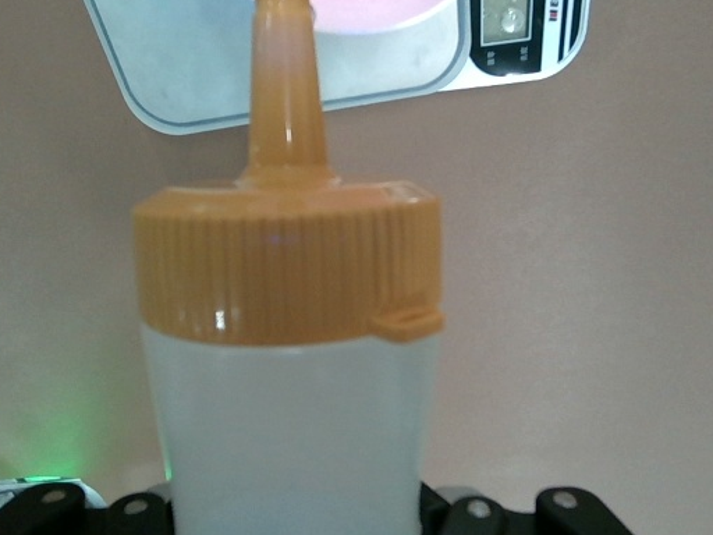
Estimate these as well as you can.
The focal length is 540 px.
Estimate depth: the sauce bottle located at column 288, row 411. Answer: ~3.0 inches
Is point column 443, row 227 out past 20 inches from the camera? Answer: Nope
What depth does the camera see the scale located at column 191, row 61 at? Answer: ~8.5 inches
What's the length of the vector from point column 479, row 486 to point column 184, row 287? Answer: ~17.8 inches
